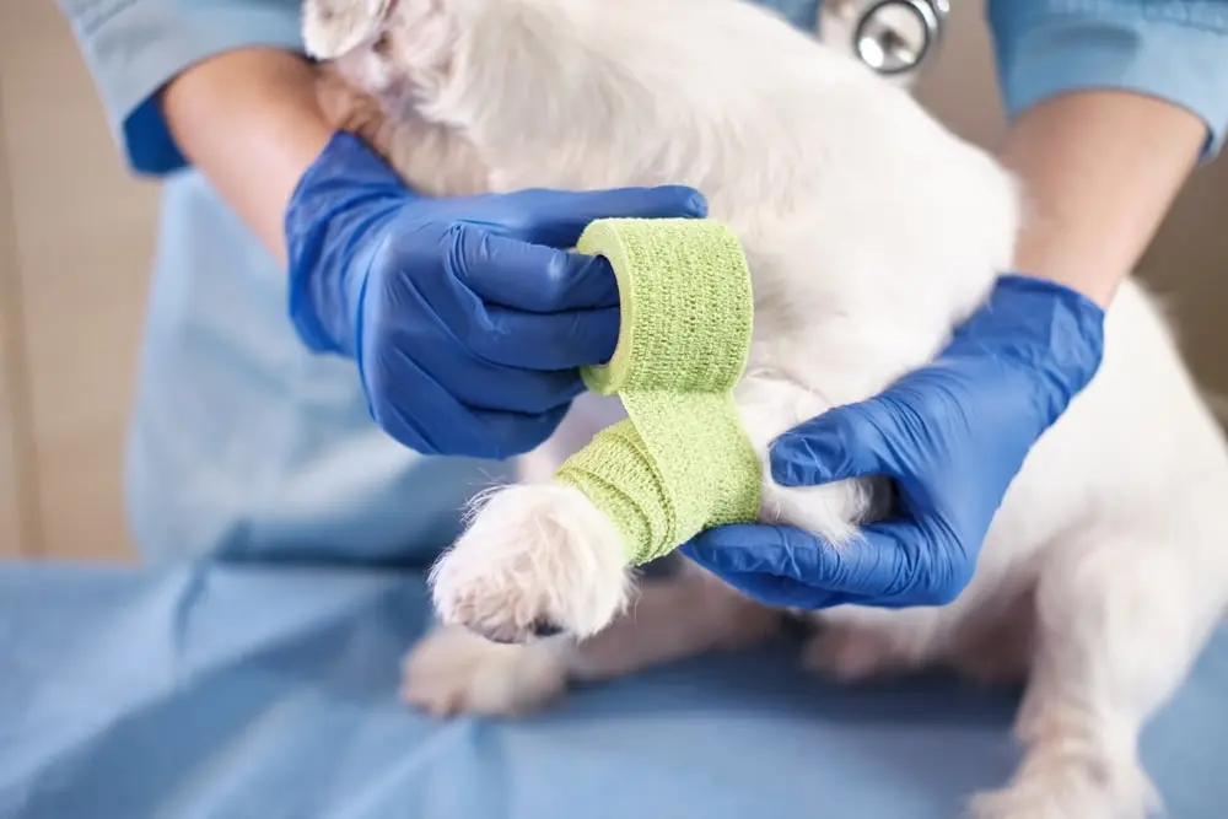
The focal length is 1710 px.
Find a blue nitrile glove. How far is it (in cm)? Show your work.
Location: (922, 456)
Opposite edges: (760, 599), (1095, 305)
Size in the image = sqrt((1095 - 760)**2 + (599 - 305)**2) = 446 px
Actual size ~ 16.5 cm
Distance = focal length * actual size / size in the image = 1710 * 16.5 / 446 = 63.3 cm
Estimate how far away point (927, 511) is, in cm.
62.9
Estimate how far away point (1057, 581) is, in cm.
74.0
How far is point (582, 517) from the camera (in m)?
0.54
